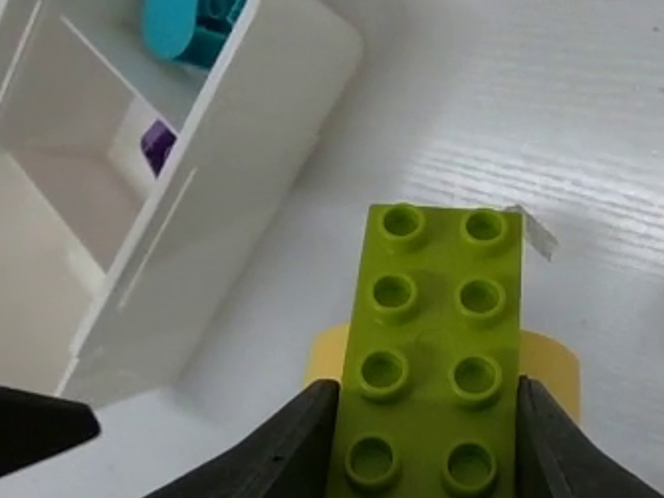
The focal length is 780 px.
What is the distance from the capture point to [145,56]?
1.410ft

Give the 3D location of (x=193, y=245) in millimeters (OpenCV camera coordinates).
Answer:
(-65, -1, 392)

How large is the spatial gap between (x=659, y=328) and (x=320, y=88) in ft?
0.63

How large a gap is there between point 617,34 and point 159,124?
0.811ft

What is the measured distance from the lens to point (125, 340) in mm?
407

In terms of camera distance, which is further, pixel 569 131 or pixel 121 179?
pixel 121 179

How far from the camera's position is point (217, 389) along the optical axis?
1.523 feet

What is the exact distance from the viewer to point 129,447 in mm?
512

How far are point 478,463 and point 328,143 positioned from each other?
0.984 feet

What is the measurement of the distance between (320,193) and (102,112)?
15.2 cm

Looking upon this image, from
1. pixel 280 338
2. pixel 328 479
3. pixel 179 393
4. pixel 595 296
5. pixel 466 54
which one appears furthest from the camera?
pixel 179 393

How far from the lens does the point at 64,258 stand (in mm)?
533

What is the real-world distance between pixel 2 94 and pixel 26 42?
0.03m

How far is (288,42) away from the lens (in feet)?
1.12

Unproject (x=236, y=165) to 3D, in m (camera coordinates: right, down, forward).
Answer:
(-0.042, -0.038, 0.372)

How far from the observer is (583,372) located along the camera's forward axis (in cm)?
33.0

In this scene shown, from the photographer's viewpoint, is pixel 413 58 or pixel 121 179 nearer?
pixel 413 58

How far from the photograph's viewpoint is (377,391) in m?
0.13

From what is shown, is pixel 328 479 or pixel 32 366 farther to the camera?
pixel 32 366

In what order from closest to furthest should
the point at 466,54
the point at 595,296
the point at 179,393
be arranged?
the point at 595,296, the point at 466,54, the point at 179,393

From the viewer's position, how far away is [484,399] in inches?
5.01

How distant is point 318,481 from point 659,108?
0.821ft

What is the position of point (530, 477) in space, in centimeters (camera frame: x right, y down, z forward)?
(2.7, 3.2, 10.3)
